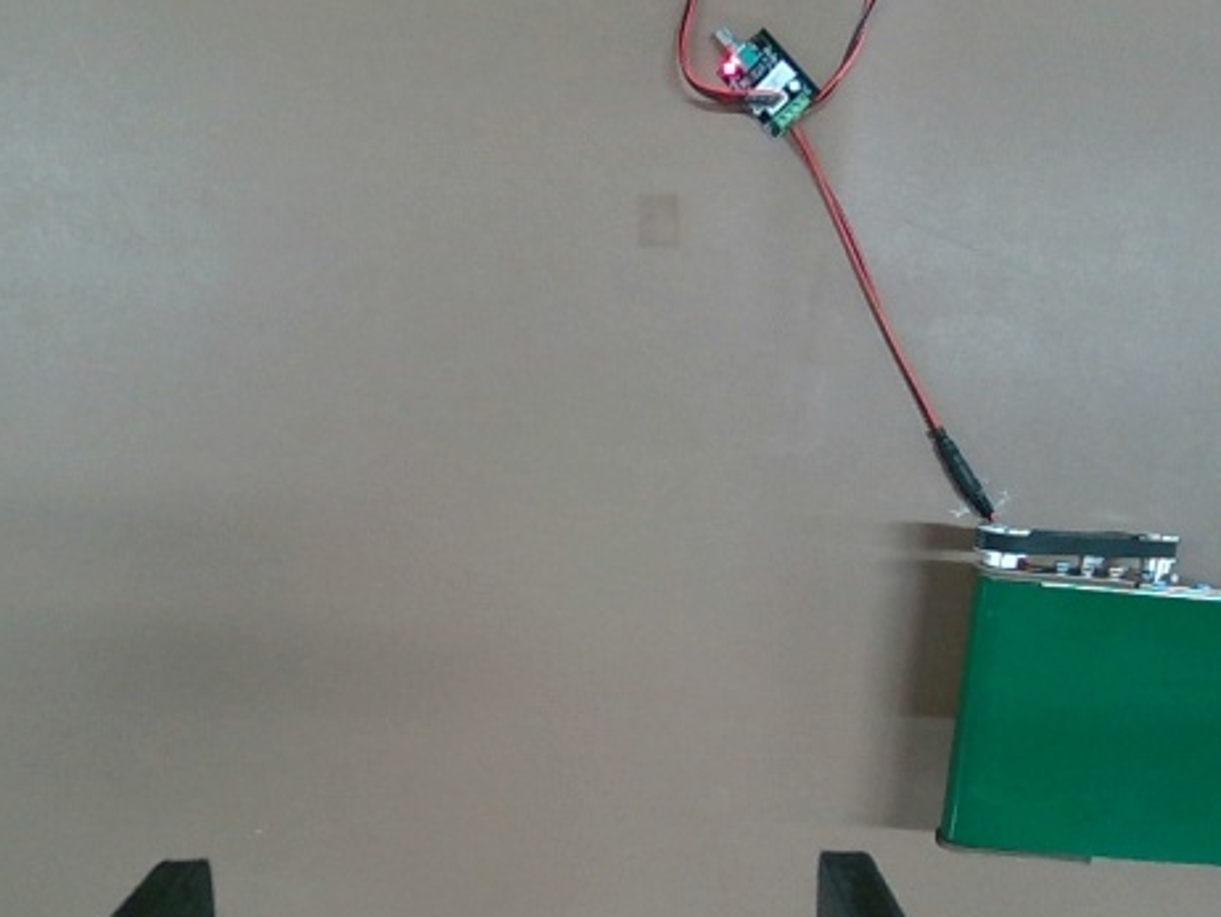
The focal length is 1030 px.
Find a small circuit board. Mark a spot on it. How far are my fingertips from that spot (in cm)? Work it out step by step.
Where the fingertips would meet: pixel (523, 879), depth ≈ 16.4 cm
Small circuit board: pixel (757, 64), depth ≈ 56.1 cm
Ahead = object depth - fingertip depth = 56.1 - 16.4 = 39.7 cm
Right of the fingertips ≈ 10.4 cm
Down from the fingertips ≈ -29.7 cm
Total distance = √(ahead² + right² + down²) = √(39.7² + 10.4² + (-29.7)²) = 50.7 cm
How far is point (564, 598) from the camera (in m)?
0.609
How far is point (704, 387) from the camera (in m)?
0.592
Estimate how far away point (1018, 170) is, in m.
0.576
